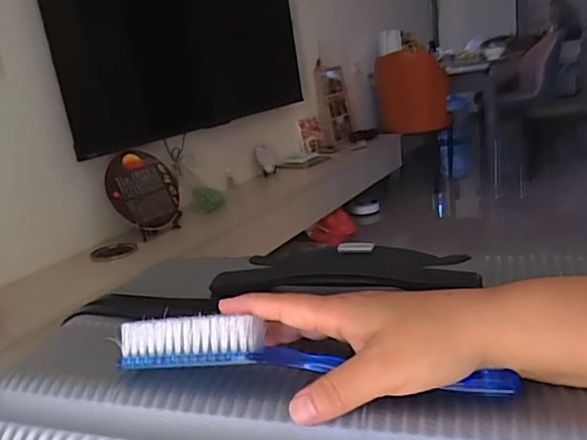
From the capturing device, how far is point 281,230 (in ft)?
9.040

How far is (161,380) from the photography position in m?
0.364

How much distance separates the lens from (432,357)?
0.930ft

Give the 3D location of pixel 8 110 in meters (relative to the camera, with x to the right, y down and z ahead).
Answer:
(-1.008, -0.386, 1.945)

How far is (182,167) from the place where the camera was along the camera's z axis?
2.816 meters

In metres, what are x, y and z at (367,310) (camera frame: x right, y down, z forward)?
(0.041, 0.051, 0.311)

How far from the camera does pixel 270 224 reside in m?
2.655

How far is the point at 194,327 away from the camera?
0.344 m

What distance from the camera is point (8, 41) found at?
198.5 centimetres

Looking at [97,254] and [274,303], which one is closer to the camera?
[274,303]

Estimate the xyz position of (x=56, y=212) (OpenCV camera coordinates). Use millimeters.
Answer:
(-911, -30, 2112)

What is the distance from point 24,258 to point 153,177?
60.3 centimetres

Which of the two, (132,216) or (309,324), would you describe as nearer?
(309,324)

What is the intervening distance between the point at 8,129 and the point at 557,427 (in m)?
2.050

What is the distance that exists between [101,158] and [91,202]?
0.590ft

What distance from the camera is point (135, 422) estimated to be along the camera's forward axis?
339mm

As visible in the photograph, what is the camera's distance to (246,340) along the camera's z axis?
33.6 centimetres

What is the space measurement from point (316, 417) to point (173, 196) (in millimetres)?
2229

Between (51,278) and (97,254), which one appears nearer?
(51,278)

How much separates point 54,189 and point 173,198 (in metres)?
0.512

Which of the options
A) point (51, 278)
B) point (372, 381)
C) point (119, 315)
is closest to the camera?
point (372, 381)

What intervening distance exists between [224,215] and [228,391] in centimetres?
217.9

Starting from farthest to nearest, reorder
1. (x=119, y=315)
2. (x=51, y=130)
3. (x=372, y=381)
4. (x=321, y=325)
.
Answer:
(x=51, y=130)
(x=119, y=315)
(x=321, y=325)
(x=372, y=381)
